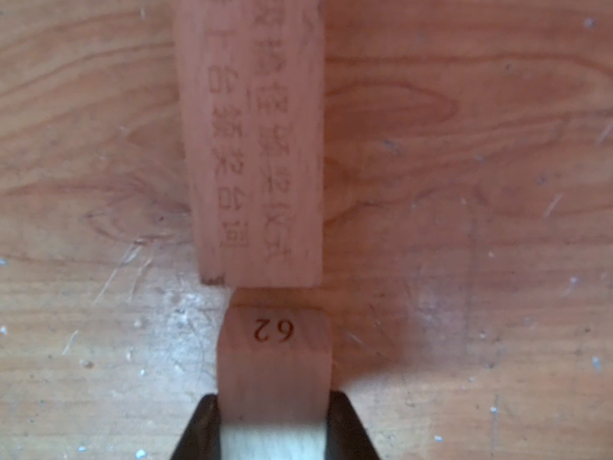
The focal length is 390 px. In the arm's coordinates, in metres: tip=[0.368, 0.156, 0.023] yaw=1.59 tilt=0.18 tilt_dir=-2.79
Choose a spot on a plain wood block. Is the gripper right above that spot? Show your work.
Plain wood block: pixel (276, 365)
Spot straight below the gripper: (278, 416)
Gap right in the image ≈ 0.000 m
Gap up in the image ≈ 0.020 m
Image right, in the arm's axes = (cos(yaw), sin(yaw)) = (cos(1.59), sin(1.59)) = (-0.019, 1.000)
Image up, in the arm's axes = (-sin(yaw), cos(yaw)) = (-1.000, -0.019)
Move = gap right · image right + gap up · image up = 0.000 · (-0.019, 1.000) + 0.020 · (-1.000, -0.019) = (-0.020, 0.000) m
New position = tip + move = (0.368, 0.156) + (-0.020, 0.000) = (0.348, 0.156) m
Length of the move = √((-0.020)² + 0.000²) = 0.02000 m
Lined up (within 0.02 m)? 0.02000 ≥ 0.02, so no
